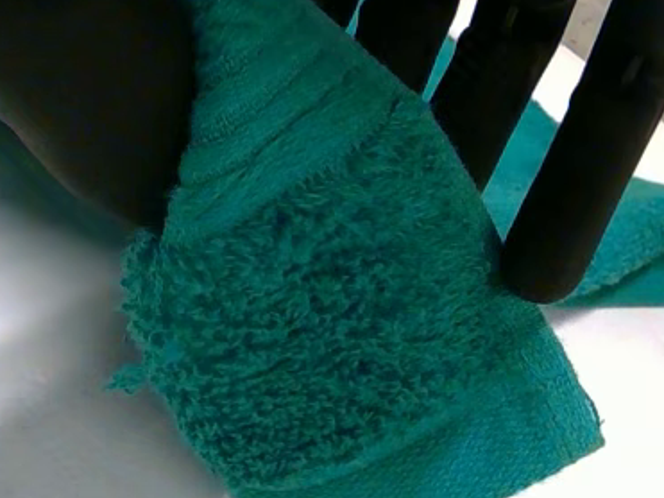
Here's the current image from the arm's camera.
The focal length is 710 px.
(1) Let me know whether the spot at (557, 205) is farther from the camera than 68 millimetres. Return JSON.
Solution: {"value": true}
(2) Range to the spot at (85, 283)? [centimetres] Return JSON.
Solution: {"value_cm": 16.5}
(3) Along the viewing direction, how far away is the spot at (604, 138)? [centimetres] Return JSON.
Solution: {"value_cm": 11.2}
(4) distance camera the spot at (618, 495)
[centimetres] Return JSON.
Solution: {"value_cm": 20.3}
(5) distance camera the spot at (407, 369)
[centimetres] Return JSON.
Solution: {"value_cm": 11.6}
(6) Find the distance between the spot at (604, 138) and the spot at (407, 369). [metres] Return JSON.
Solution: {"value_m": 0.048}
